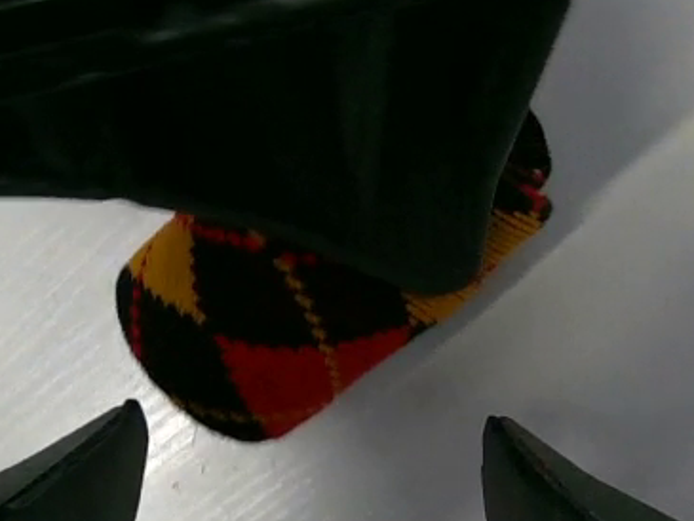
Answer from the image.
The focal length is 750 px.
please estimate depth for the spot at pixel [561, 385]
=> 7.0in
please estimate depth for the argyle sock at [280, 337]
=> 5.6in
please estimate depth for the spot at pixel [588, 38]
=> 7.2in
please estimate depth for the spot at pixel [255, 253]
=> 5.5in
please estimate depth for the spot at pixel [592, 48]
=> 7.2in
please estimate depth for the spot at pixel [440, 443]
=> 7.2in
